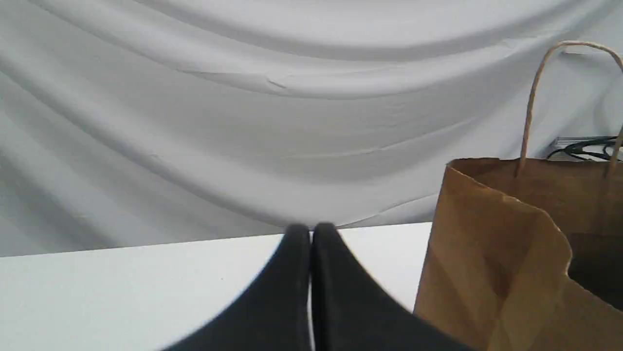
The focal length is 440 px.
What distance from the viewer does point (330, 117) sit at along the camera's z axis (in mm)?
1208

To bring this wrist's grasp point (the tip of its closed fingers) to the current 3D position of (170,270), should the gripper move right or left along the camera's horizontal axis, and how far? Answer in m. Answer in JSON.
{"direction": "left", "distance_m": 0.200}

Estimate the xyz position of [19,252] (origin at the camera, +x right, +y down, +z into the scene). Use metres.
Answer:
(-0.765, 0.272, 1.177)

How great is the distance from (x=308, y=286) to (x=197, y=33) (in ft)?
3.274

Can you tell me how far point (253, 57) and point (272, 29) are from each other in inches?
3.33

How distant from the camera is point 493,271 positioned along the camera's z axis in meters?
0.300

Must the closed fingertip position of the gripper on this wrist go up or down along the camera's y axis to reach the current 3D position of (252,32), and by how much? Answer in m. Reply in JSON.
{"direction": "up", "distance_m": 0.302}

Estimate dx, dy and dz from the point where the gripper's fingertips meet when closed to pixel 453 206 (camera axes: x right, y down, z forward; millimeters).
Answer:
(105, 11, 198)

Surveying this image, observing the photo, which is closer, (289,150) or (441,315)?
(441,315)

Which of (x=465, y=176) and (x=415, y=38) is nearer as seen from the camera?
(x=465, y=176)

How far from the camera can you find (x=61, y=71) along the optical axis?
1019 millimetres

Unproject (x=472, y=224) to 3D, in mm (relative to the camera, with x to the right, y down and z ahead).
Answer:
(116, 52, 308)

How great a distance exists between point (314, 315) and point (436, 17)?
1104 mm

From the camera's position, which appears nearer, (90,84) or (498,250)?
(498,250)

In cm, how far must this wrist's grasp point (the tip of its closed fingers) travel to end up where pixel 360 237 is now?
62.2

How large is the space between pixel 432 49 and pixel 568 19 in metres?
0.424

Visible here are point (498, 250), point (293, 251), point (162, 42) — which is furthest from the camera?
point (162, 42)

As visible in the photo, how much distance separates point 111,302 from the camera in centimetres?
57.8

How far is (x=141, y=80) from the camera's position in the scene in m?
1.053

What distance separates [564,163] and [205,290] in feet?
1.518

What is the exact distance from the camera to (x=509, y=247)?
11.41 inches

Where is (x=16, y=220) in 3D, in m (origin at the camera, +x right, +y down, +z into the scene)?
(-0.750, 0.182, 1.144)

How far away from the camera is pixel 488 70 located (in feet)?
4.103

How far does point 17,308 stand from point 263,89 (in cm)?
70.6

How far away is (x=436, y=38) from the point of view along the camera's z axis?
112.7 cm

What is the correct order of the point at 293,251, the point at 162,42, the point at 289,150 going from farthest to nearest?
the point at 289,150 > the point at 162,42 > the point at 293,251

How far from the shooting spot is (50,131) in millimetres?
1085
